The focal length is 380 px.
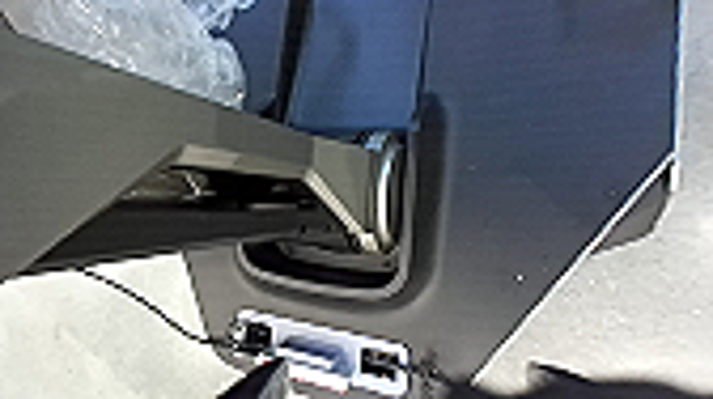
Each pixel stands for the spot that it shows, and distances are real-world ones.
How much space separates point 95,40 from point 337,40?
0.927ft

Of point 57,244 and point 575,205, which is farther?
point 575,205

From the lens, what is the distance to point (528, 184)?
14.51 inches

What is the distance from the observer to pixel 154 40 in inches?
11.22

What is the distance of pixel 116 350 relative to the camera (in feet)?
3.60

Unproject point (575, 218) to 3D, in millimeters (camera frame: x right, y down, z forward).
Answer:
(203, 18, 354)

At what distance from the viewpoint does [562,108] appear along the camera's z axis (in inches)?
14.37

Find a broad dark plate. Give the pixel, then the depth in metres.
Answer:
(553, 201), 0.361 metres

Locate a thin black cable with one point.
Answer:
(154, 307)

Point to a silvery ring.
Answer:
(384,193)

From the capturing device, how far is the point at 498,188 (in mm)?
375

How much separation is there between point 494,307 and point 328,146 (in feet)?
0.73

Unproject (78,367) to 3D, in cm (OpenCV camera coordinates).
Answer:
(-86.8, 52.7, 120.0)

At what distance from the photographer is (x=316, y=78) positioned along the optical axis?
0.49 m

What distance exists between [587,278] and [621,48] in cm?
38.5

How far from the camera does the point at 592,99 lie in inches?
14.07

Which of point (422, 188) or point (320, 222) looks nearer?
point (320, 222)

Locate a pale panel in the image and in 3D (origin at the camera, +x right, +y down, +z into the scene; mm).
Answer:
[311,358], at (-49, 178, 427)

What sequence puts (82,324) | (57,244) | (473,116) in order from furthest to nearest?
(82,324), (473,116), (57,244)

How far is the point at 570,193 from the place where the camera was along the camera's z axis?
0.36m

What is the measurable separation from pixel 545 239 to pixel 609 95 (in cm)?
14.5
